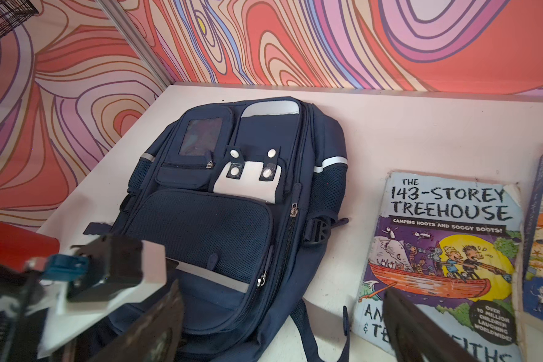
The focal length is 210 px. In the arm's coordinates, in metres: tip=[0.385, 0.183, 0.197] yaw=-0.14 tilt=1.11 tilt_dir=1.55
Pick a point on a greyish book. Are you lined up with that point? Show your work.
Greyish book: at (444, 241)
Where the gripper would land, going straight down: (327, 327)
Offset right in the image ≈ 0.144 m
Offset up in the image ≈ 0.075 m
Image right, in the arm's axes = (cos(yaw), sin(yaw)) = (cos(-0.14), sin(-0.14)) = (0.990, -0.140)
Image up, in the arm's axes = (-sin(yaw), cos(yaw)) = (0.140, 0.990)
Move = offset right * image right + offset up * image up = 0.144 * (0.990, -0.140) + 0.075 * (0.140, 0.990) = (0.153, 0.054) m
Goal = tip + move = (0.385, 0.183) + (0.153, 0.054) = (0.538, 0.237) m
Distance to move = sqrt(0.153^2 + 0.054^2) = 0.162 m
Lined up (within 0.02 m)? 0.162 >= 0.02, so no
